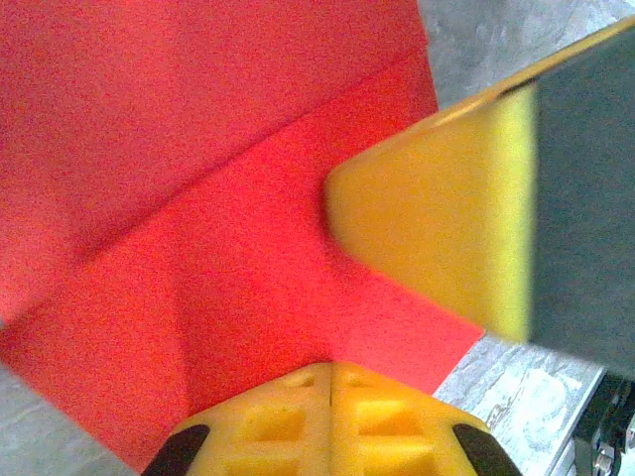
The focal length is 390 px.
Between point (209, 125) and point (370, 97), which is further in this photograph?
point (370, 97)

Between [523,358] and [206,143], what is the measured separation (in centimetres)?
16.3

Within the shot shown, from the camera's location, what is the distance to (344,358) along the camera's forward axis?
96mm

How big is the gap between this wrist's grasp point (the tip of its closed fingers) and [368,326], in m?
0.018

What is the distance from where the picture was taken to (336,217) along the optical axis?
7.6 centimetres

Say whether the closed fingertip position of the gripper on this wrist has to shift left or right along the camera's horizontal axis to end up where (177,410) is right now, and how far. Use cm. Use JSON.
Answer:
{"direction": "left", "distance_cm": 2.8}

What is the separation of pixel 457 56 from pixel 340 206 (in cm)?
6.0

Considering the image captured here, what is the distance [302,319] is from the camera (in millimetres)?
84

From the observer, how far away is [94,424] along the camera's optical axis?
62 mm

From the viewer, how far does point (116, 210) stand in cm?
5.8

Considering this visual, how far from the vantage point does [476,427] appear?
6.2 cm

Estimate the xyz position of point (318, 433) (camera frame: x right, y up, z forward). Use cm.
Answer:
(-0.1, -3.1, 6.1)

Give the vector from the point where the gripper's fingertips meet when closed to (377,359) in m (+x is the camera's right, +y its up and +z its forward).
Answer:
(0.013, 0.003, 0.011)

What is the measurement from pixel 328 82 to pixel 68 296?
60mm

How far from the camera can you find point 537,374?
182 millimetres

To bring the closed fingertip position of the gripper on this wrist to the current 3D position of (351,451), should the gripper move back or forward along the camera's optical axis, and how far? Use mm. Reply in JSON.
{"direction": "back", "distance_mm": 37}

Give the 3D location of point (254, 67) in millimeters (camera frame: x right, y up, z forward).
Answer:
(-12, 30, 68)

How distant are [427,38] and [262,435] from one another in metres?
0.095

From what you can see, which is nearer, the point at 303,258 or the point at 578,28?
the point at 303,258

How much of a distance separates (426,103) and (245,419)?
8.2 centimetres

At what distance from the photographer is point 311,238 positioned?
8.2 centimetres

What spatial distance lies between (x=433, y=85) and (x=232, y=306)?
73 mm

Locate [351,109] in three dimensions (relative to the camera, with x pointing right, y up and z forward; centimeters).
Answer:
(0.6, 2.8, 8.3)

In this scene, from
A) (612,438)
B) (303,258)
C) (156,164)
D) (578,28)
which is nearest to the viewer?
(156,164)

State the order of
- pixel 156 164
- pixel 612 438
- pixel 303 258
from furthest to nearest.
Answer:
pixel 612 438 > pixel 303 258 > pixel 156 164

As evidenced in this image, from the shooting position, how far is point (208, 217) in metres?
0.067

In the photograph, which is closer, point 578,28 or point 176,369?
point 176,369
